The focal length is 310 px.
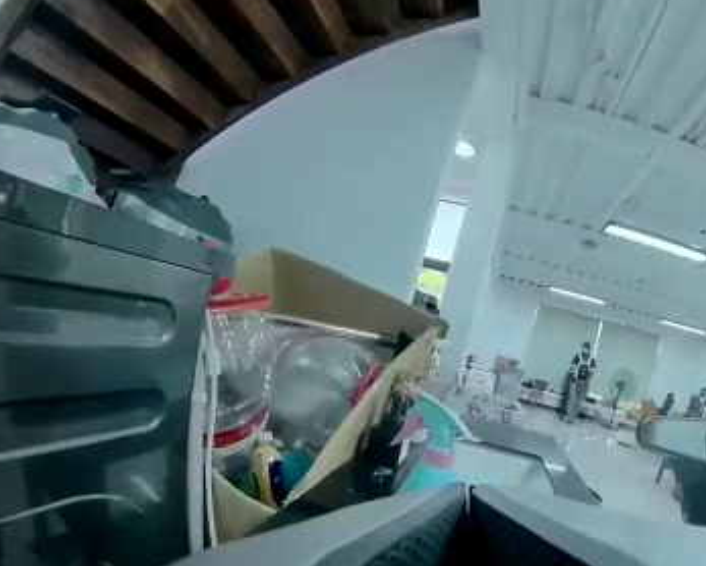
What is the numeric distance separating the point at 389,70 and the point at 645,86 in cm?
152.0

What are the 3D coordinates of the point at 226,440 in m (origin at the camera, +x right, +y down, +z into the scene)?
(-0.256, 0.285, 0.555)

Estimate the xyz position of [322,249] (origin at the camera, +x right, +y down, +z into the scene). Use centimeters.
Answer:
(-13.9, -15.2, 146.0)

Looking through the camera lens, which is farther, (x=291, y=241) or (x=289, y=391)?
(x=291, y=241)

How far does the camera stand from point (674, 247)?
184.3cm

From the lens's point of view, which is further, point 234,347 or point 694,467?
point 234,347

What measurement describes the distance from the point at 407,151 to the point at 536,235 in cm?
301.5

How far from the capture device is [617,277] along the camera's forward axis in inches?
124.61

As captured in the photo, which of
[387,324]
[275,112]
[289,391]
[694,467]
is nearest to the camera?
[694,467]

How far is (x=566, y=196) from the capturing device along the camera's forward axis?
2627 millimetres

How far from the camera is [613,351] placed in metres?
3.275

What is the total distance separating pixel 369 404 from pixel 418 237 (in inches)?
35.98

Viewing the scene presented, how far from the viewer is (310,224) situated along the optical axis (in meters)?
1.506

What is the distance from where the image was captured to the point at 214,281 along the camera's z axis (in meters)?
0.376

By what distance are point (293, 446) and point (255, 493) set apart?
0.163m

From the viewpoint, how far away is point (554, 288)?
3.698 metres

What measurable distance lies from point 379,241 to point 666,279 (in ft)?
13.861

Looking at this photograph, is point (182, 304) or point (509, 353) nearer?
point (182, 304)

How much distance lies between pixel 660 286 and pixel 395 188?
13.819ft

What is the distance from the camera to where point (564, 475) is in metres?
0.505

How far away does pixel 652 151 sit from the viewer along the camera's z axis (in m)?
1.395

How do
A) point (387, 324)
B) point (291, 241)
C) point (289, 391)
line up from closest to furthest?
point (289, 391) < point (387, 324) < point (291, 241)

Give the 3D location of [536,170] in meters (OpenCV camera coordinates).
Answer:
(1.622, -1.138, 2.505)
